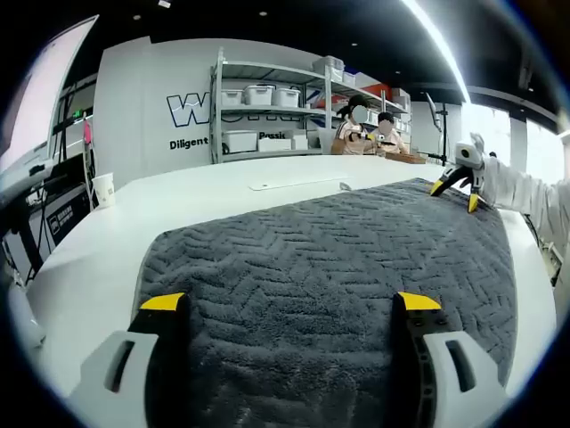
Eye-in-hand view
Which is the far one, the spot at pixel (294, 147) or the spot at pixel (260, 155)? the spot at pixel (294, 147)
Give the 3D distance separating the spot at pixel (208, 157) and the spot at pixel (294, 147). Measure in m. approx. 1.21m
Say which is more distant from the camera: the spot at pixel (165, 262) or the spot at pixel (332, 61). the spot at pixel (332, 61)
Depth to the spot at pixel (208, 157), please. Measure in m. approx. 2.33m
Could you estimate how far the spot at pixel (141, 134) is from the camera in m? approx. 1.68m
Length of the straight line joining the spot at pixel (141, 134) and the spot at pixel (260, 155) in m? approx. 1.65m
